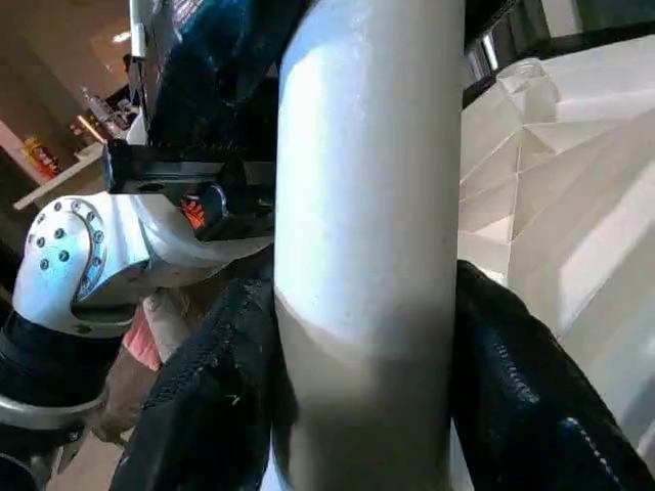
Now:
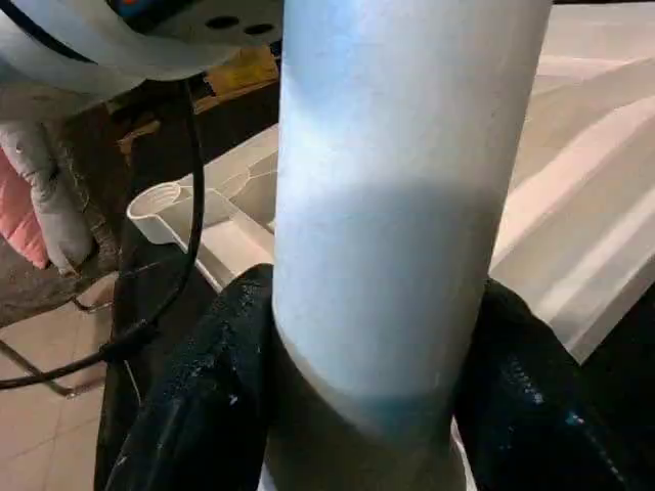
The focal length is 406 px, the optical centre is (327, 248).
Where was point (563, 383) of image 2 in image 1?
on the gripper
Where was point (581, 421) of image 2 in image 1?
on the gripper
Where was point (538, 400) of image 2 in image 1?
on the gripper
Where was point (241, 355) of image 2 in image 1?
on the gripper
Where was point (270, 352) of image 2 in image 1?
on the gripper
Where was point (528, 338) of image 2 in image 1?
on the gripper
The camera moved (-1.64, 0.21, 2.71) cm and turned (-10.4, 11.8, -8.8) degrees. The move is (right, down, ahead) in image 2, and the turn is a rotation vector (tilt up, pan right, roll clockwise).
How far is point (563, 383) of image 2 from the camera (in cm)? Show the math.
Same point in image 1: it moves with the camera, so can't triangulate
Estimated depth ≈ 6.4 cm
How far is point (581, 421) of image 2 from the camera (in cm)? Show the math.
Same point in image 1: it moves with the camera, so can't triangulate
Estimated depth ≈ 5.9 cm
